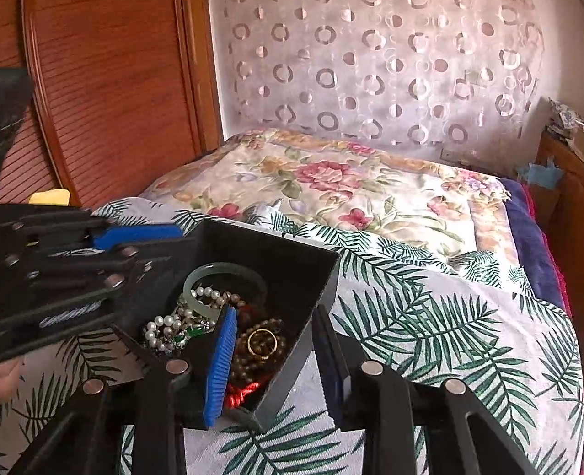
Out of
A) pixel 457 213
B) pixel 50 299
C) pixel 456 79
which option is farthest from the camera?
pixel 456 79

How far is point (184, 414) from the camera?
6.1 centimetres

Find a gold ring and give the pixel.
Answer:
[262,341]

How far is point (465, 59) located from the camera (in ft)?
4.147

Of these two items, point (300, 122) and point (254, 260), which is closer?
point (254, 260)

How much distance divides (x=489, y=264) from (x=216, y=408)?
29.53 inches

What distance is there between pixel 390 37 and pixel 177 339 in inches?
76.97

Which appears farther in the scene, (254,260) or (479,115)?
(479,115)

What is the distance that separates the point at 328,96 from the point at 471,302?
6.242 ft

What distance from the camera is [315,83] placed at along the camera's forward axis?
1.779 metres

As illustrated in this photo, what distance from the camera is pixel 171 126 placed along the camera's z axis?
43.11 inches

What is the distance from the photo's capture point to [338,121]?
189.4cm

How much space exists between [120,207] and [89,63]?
70.8cm

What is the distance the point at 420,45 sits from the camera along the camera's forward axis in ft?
4.428

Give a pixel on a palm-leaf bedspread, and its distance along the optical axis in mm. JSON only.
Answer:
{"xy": [436, 348], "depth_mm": 194}

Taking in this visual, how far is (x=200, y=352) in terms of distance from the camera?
3.41 inches

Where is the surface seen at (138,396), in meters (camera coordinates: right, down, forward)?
(-0.040, 0.043, 0.058)

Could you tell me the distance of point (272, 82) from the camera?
187.4 centimetres

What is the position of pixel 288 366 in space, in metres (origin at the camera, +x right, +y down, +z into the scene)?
(-0.001, 0.072, 0.146)

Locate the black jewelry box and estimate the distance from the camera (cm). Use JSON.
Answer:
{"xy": [312, 265], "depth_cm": 21.0}

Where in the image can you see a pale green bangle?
(202, 274)
